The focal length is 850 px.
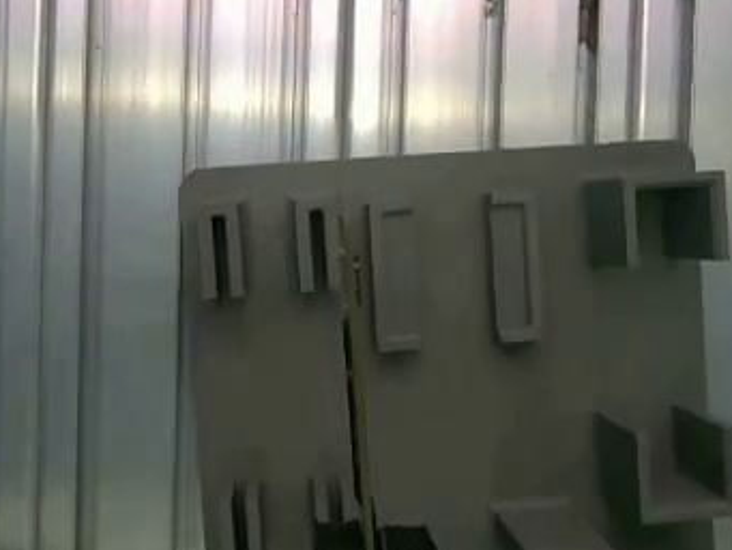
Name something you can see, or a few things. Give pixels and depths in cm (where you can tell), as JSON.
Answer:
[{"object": "holder plate", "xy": [533, 413], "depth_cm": 34.8}, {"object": "ram", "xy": [357, 370]}]

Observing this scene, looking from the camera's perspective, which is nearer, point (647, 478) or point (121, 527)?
point (647, 478)

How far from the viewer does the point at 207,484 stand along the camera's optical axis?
0.337m

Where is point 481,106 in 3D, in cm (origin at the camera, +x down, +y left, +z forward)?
(-6.9, -4.7, 34.7)

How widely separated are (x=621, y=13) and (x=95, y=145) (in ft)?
0.723

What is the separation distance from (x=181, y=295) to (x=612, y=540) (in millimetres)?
200

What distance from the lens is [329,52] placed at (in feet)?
1.113

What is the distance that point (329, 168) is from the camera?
0.334 meters

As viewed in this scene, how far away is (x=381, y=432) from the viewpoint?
1.122ft

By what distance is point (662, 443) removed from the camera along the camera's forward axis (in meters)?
0.353

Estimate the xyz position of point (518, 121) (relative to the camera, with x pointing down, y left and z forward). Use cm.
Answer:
(-6.2, -6.2, 34.7)

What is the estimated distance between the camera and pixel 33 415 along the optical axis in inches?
13.26

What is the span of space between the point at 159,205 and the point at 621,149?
187 millimetres

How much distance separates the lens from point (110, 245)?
1.101 feet

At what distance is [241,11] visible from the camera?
334mm

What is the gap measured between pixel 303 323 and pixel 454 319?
59 mm
